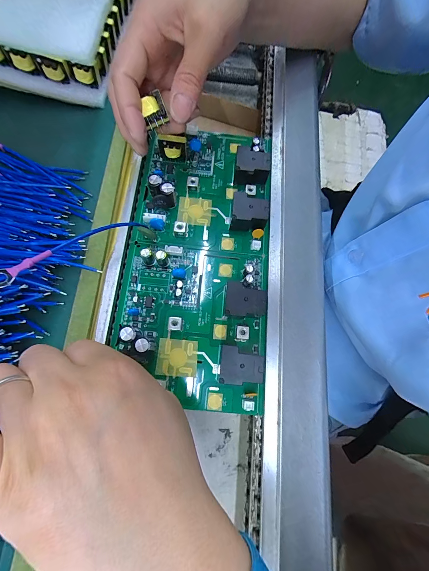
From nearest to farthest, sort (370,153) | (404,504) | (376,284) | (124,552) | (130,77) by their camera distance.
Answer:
(124,552), (130,77), (376,284), (404,504), (370,153)

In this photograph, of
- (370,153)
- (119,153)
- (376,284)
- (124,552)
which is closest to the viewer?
(124,552)

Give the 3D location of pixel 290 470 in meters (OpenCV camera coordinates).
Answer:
(0.052, 0.126, 0.175)

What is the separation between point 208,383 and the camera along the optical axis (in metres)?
0.20

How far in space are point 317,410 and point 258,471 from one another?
0.06m

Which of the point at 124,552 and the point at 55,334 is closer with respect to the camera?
the point at 124,552

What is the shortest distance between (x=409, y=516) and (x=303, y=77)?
63.8cm

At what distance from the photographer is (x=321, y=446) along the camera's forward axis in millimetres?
182

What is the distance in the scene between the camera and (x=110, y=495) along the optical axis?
0.09m

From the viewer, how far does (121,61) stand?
0.542ft

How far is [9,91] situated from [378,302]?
381 millimetres

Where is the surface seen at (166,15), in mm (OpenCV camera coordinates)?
(-31, -172, 164)

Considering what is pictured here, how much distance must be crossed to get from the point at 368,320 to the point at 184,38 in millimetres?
241

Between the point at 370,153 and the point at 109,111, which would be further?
the point at 370,153

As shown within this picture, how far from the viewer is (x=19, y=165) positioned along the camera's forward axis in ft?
0.75

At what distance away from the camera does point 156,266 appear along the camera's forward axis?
0.22m

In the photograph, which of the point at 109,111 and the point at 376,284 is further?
the point at 109,111

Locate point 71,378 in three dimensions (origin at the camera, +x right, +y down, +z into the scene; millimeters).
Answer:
(-66, 42, 117)

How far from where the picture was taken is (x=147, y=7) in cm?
16.0

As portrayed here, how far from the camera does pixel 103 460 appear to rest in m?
0.10

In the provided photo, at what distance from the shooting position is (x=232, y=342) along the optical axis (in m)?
0.21

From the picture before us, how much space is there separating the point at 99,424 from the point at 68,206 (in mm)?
178

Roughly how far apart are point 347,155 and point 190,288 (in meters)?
0.92
